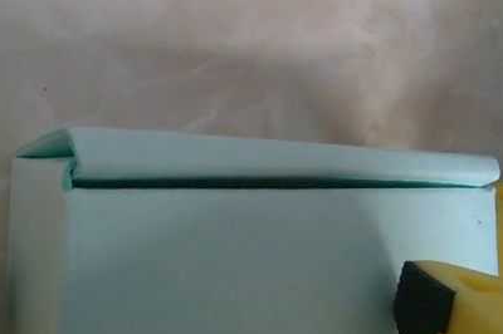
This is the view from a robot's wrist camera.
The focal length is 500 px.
Q1. Aligning with the paper box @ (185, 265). Lateral correction? Vertical correction? Use cm.
A1. left by 0.1 cm / up by 1.8 cm

